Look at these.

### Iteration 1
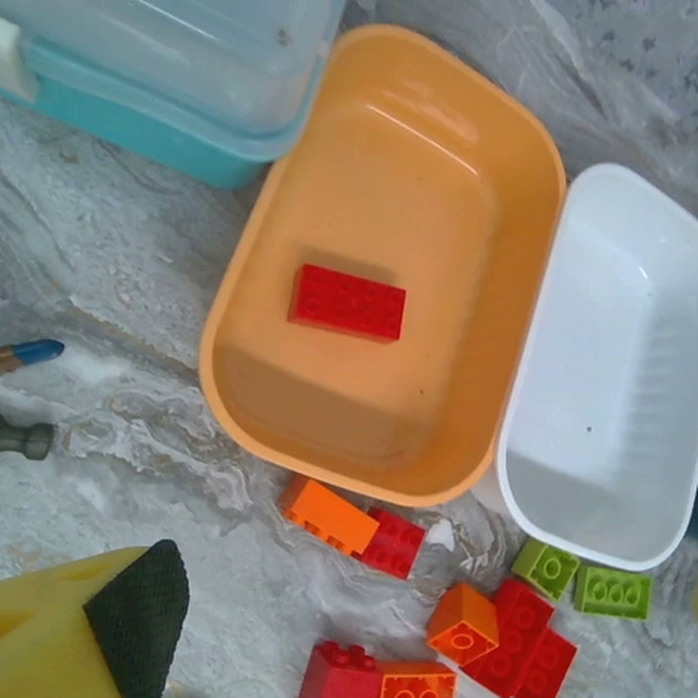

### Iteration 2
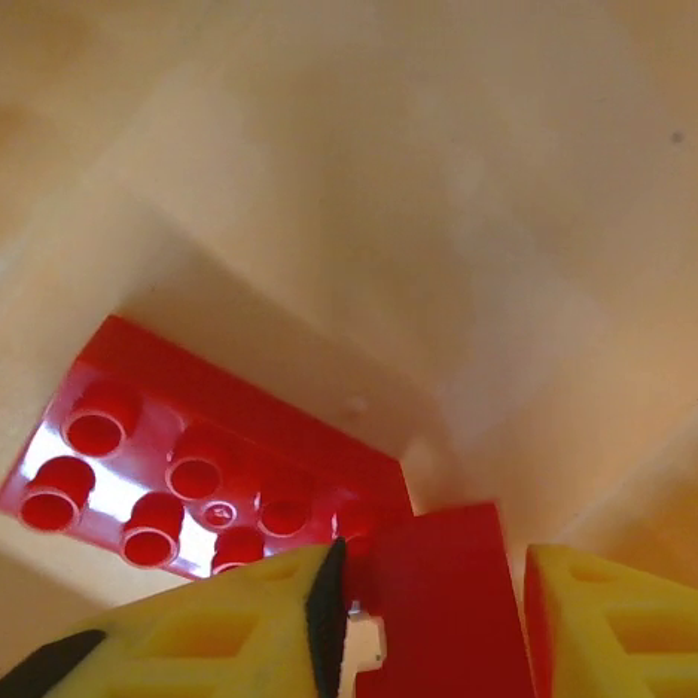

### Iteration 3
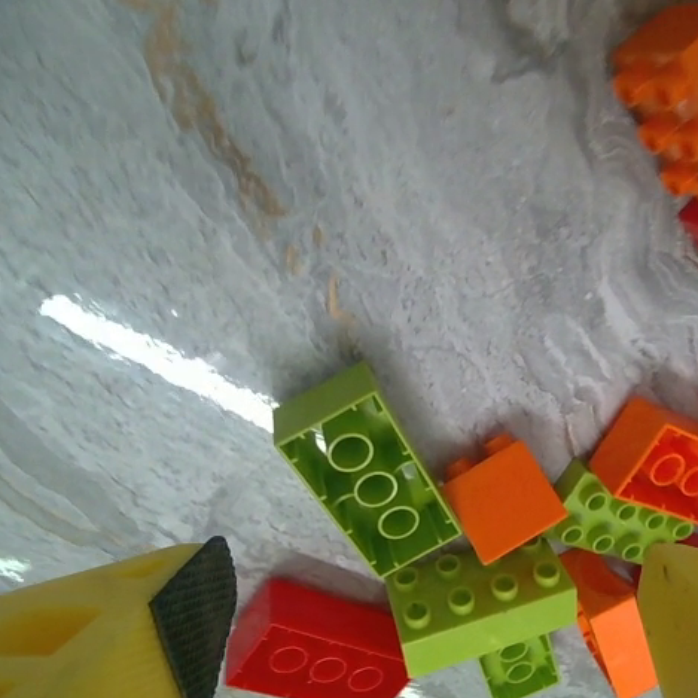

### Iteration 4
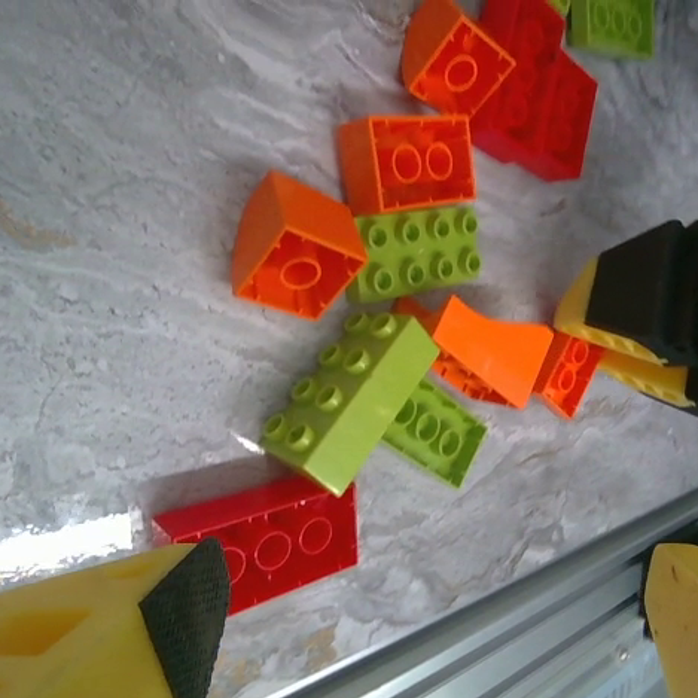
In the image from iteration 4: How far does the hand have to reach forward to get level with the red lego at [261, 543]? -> The remaining forward travel before the fingers are even with the red lego at [261, 543] is 2.9 inches.
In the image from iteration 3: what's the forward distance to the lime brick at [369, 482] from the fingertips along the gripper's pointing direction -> For the fingertips to be even with the lime brick at [369, 482], the arm must advance 3.0 inches.
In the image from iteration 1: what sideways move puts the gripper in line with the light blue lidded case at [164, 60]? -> The TCP must translate sideways to align with the light blue lidded case at [164, 60], by 4.0 inches left.
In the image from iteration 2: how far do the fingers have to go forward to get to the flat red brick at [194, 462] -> Measured along the approach axis, the fingertips are short of the flat red brick at [194, 462] by 0.5 inches.
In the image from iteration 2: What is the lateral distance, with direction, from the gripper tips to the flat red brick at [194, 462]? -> To line the gripper up with the flat red brick at [194, 462], it needs to move 1.6 inches left.
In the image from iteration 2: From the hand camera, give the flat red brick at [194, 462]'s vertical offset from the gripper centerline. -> In the tool frame, the up-or-down offset from the tool line to the flat red brick at [194, 462] is 0.5 inches up.
